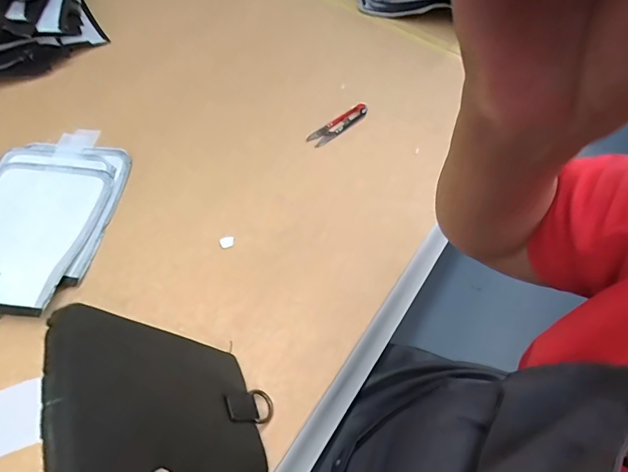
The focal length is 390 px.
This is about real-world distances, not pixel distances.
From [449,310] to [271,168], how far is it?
36.1cm

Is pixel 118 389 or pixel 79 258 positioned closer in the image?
pixel 118 389

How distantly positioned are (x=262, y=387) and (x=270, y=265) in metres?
0.128

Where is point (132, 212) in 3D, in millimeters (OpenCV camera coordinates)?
(-206, -26, 449)

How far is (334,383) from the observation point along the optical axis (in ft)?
1.189

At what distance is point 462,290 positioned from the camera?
1.994ft

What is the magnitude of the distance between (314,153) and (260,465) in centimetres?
35.2

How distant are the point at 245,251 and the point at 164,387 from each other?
19.3 centimetres

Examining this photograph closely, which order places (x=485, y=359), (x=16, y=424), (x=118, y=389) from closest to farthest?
(x=16, y=424)
(x=118, y=389)
(x=485, y=359)

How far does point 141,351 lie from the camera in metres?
0.264

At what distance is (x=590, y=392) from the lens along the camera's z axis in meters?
0.206

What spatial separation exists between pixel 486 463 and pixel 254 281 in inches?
10.35

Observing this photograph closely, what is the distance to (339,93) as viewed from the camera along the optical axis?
1.975ft

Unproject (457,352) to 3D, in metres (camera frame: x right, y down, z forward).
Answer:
(0.234, 0.188, 0.642)

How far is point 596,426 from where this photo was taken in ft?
0.626

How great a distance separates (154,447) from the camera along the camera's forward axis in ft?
0.767

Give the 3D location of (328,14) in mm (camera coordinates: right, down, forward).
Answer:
(26, -392, 699)

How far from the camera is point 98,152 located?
0.483 metres

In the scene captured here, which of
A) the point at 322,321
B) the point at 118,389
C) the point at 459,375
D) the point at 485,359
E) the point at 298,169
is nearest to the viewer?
the point at 118,389

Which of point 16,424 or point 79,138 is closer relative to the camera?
point 16,424

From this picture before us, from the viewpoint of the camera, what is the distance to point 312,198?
475mm

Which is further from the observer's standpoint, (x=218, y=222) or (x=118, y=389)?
(x=218, y=222)

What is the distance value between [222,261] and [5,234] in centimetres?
21.9
